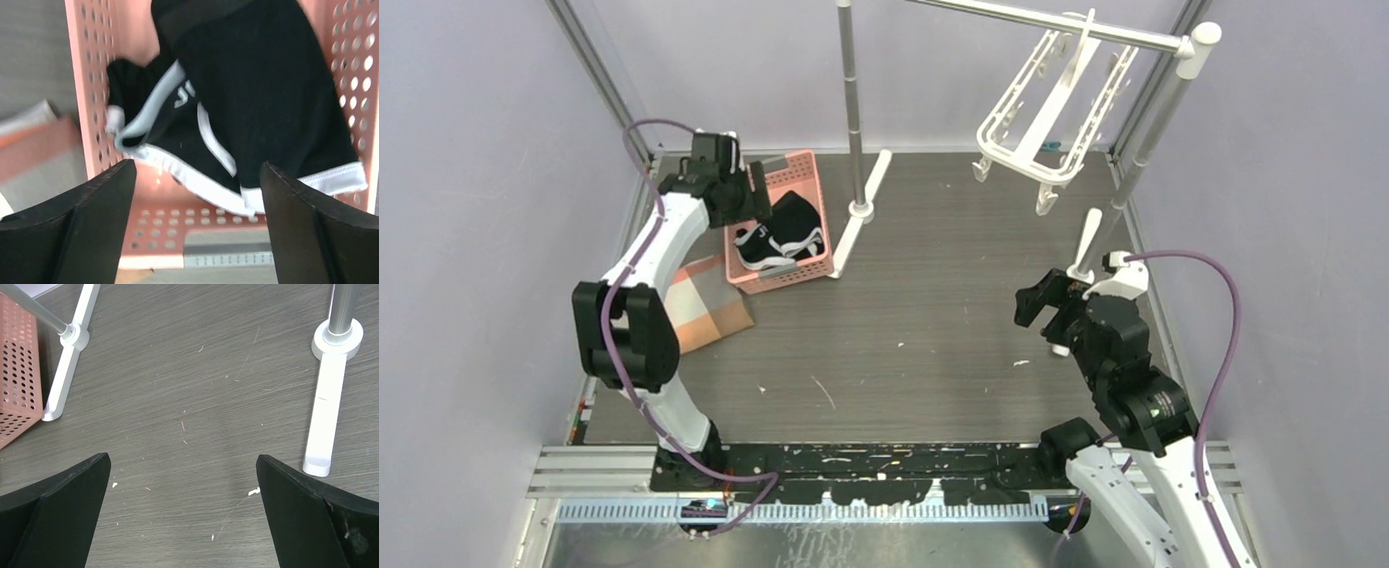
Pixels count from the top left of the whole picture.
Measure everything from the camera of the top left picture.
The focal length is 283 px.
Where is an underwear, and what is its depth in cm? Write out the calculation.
Position in the image: (263, 86)
Edge pixels: (107, 125), (330, 71)
Size in the image = √((330 − 107)² + (125 − 71)²) = 229 px
Physical size ≈ 18.5 cm
Depth = focal length × physical size / size in the image = 283 × 18.5 / 229 = 22.9 cm
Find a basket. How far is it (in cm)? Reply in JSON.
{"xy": [81, 73], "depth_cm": 18.8}
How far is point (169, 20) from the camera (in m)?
0.23
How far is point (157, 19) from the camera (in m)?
0.24
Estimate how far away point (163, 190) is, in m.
0.29
